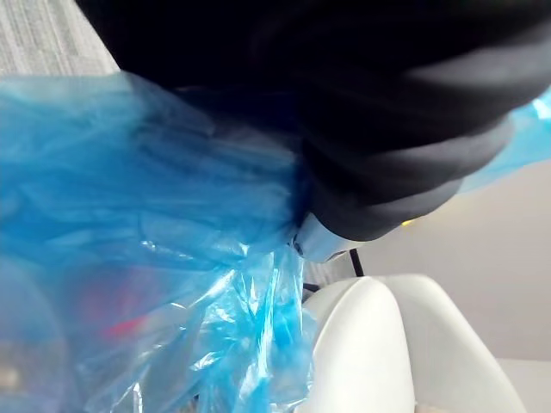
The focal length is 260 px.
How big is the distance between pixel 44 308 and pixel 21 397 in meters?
0.042

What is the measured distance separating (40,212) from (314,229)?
0.438 feet

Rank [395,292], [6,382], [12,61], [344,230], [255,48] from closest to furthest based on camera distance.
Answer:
1. [255,48]
2. [344,230]
3. [6,382]
4. [12,61]
5. [395,292]

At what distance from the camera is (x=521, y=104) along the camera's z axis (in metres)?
0.052

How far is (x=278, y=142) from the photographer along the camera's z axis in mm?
105

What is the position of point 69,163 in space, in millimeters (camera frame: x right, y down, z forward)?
(-100, -24, 123)

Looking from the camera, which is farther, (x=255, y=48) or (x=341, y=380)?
(x=341, y=380)

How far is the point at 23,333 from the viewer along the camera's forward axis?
123 mm

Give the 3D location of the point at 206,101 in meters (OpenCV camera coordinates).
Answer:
(-0.030, -0.046, 0.105)

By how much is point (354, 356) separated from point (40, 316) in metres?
0.635

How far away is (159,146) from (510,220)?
155.4 cm

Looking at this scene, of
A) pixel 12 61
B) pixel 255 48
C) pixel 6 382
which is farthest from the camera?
pixel 12 61

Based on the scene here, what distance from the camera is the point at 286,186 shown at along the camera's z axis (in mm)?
109

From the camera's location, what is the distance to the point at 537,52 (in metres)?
0.045

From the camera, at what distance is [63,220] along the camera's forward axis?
0.131 metres

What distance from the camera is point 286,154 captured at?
0.105 m

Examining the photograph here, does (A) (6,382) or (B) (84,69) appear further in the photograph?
(B) (84,69)

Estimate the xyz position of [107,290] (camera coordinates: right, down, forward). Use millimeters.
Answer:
(-88, 38, 132)

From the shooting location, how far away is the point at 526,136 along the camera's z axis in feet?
0.540

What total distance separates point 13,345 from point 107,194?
0.083 m

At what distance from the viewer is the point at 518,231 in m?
1.195

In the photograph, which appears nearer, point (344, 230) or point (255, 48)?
point (255, 48)
